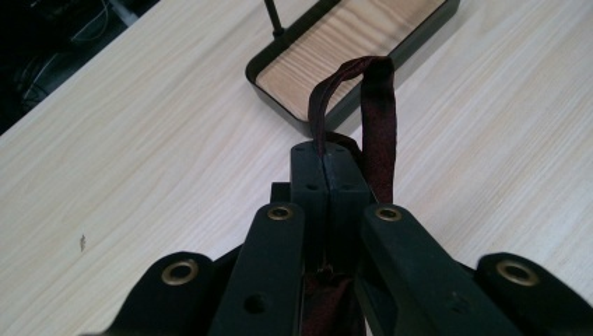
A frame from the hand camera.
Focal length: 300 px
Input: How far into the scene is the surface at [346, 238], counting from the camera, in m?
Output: 0.086 meters
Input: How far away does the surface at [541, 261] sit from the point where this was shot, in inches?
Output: 7.7 inches
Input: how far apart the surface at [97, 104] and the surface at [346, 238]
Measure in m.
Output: 0.379 meters
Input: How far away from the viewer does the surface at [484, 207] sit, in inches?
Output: 8.4 inches
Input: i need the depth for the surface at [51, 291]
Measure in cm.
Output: 27.1 centimeters
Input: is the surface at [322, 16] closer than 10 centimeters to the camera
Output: no
